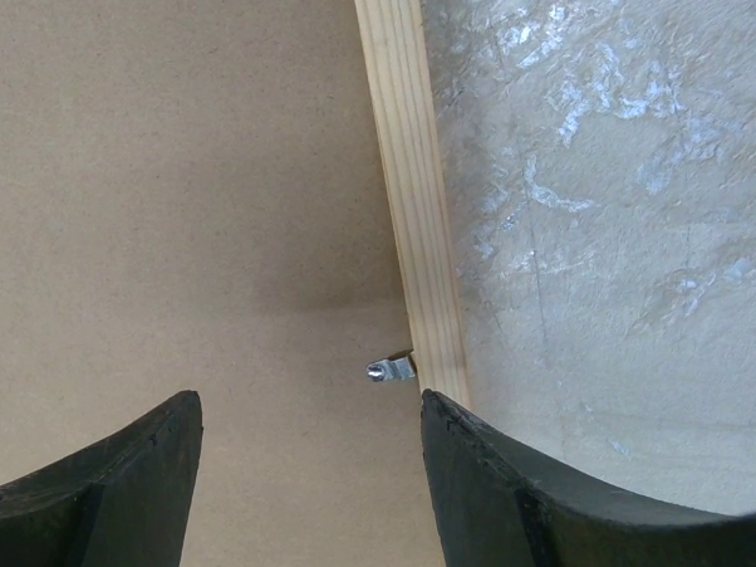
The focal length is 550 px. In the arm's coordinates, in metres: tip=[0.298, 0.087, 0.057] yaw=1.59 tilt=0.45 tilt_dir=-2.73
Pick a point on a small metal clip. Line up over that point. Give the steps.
Small metal clip: at (391, 370)
Spot straight below the gripper: (334, 337)
Error right in the picture ~ 0.020 m
Error up in the picture ~ -0.009 m
Picture right, in the arm's axes = (cos(yaw), sin(yaw)) = (cos(1.59), sin(1.59)) = (-0.019, 1.000)
Picture up, in the arm's axes = (-sin(yaw), cos(yaw)) = (-1.000, -0.019)
Move = error right * picture right + error up * picture up = 0.020 * (-0.019, 1.000) + (-0.009) * (-1.000, -0.019) = (0.009, 0.020) m
Goal = tip + move = (0.298, 0.087) + (0.009, 0.020) = (0.307, 0.107) m
Length of the move = sqrt(0.009**2 + 0.020**2) = 0.022 m
Lined up before the move (within 0.02 m)? 0.022 >= 0.02, so no
